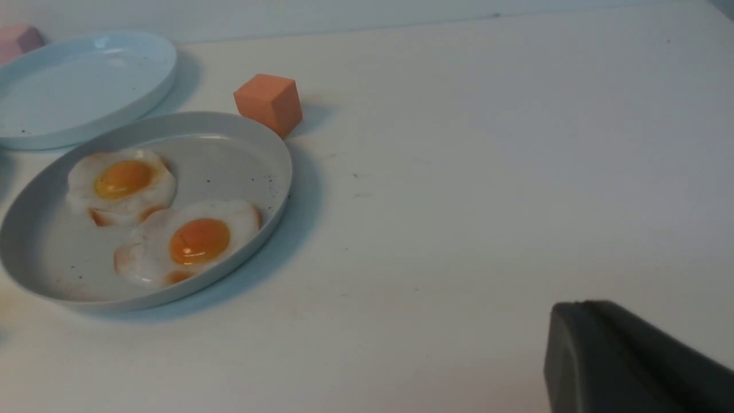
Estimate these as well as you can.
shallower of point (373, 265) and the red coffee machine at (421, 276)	no red coffee machine in view
nearer to lens (the grey plate at (252, 143) / point (589, 248))	point (589, 248)
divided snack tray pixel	divided snack tray not visible
